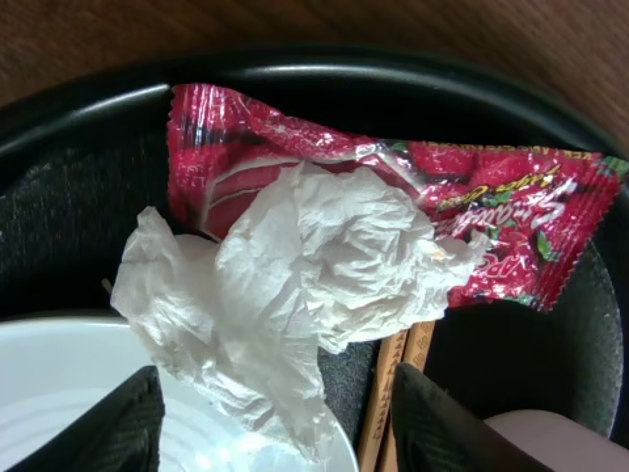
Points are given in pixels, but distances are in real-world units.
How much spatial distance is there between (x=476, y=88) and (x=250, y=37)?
0.06m

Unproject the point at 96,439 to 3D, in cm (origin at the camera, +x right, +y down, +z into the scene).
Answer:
(-3.3, 3.0, 6.1)

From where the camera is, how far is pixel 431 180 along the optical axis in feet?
0.38

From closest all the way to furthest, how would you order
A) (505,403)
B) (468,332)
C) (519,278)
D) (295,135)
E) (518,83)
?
(295,135) → (518,83) → (519,278) → (468,332) → (505,403)

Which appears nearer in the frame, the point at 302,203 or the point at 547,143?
the point at 302,203

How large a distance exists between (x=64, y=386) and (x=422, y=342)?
0.392 ft

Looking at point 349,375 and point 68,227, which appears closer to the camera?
point 68,227

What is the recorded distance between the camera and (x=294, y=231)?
10.3 centimetres

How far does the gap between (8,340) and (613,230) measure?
20.0 cm

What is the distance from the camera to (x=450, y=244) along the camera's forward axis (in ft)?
0.41

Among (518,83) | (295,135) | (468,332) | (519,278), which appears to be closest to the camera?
(295,135)

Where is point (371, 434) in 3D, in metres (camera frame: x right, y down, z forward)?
(0.022, 0.078, 0.168)

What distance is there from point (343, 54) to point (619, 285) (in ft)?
0.52

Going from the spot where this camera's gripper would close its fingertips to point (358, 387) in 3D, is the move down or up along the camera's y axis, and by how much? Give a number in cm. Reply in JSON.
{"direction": "down", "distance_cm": 2.4}

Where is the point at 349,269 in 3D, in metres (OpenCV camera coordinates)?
(0.009, 0.009, 0.114)

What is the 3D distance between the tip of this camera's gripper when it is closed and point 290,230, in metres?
0.04

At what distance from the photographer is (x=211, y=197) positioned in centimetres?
11.0

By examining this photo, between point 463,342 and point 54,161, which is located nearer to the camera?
point 54,161

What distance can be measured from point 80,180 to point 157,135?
0.078 feet

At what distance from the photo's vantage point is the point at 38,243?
0.361 feet

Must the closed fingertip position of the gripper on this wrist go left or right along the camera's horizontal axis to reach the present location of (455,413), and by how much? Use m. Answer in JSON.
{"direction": "right", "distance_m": 0.032}

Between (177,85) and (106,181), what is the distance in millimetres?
41

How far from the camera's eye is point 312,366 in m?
0.10

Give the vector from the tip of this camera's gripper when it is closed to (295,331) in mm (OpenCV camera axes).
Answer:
(4, -11, 8)

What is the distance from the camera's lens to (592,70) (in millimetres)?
155

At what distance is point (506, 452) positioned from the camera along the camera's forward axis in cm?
6.1

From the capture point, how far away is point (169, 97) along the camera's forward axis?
9.4cm
